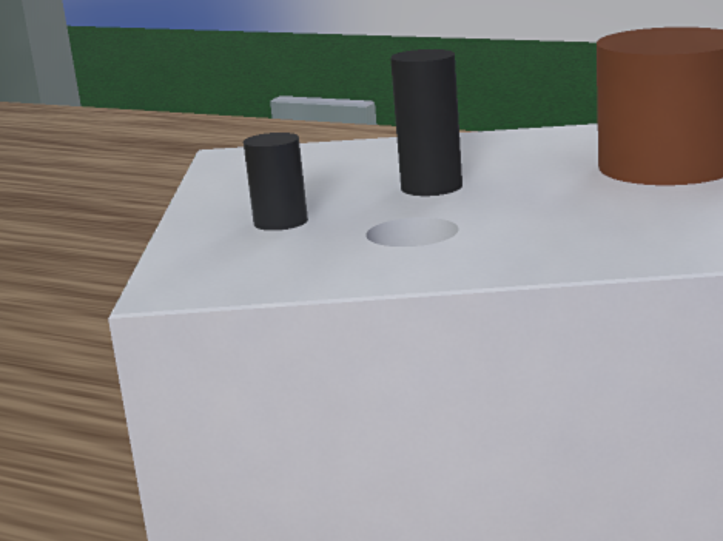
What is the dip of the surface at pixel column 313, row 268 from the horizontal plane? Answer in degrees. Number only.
0
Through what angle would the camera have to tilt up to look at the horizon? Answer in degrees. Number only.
19
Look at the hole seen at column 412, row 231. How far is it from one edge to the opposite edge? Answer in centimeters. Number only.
1.7
